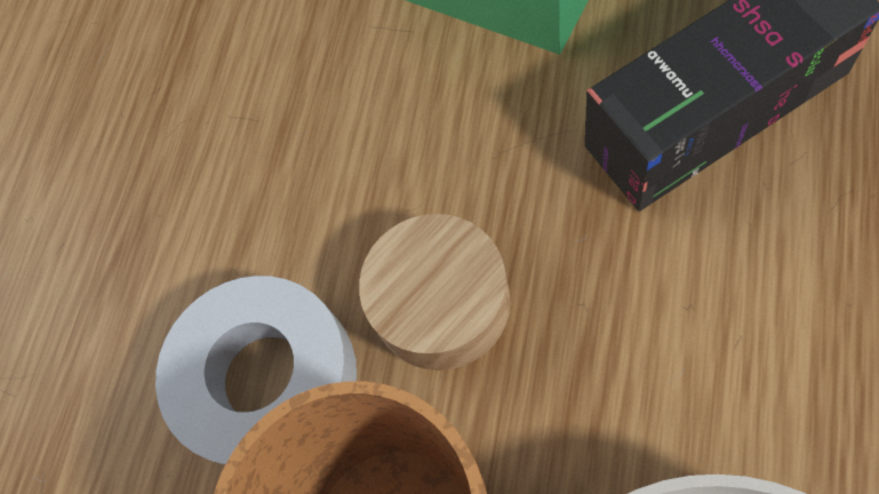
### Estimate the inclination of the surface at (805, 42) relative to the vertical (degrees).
90°

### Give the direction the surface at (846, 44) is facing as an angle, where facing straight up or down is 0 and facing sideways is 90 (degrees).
90°

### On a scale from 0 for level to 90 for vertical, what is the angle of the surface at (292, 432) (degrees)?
87°

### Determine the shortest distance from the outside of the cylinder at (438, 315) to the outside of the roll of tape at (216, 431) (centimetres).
1 cm

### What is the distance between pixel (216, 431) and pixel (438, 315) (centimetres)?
8 cm

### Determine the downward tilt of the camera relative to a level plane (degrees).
66°

